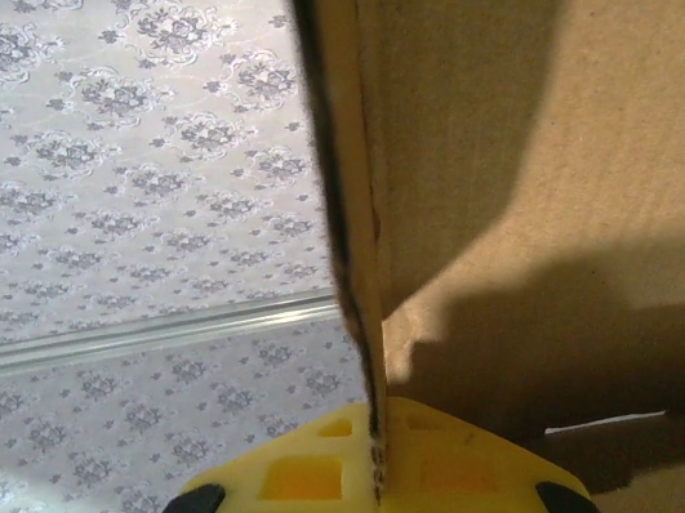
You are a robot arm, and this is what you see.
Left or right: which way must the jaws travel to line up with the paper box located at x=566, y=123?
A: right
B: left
A
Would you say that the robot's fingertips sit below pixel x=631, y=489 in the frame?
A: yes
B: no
B
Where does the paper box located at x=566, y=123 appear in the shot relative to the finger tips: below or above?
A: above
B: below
A
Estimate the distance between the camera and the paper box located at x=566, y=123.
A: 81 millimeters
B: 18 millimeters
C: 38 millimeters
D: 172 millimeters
A
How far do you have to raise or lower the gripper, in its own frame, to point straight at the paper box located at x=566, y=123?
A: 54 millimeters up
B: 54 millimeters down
A
